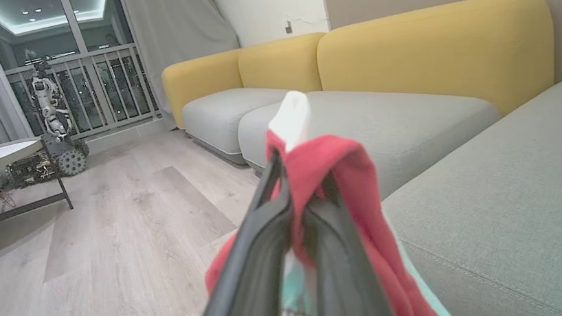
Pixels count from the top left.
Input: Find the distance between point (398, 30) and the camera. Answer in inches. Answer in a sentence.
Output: The distance between the lens and point (398, 30) is 55.0 in.
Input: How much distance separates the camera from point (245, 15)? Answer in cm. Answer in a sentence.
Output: Point (245, 15) lies at roughly 324.7 cm from the camera.
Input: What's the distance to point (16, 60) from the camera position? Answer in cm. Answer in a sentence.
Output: Relative to the camera, point (16, 60) sits at a depth of 324.3 cm.
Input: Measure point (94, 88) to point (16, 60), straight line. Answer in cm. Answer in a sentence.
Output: The straight-line distance between point (94, 88) and point (16, 60) is 71.0 cm.
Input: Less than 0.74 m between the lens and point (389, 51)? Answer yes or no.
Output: No
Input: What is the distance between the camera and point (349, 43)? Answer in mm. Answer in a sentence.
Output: Looking through the camera, point (349, 43) is about 1706 mm away.
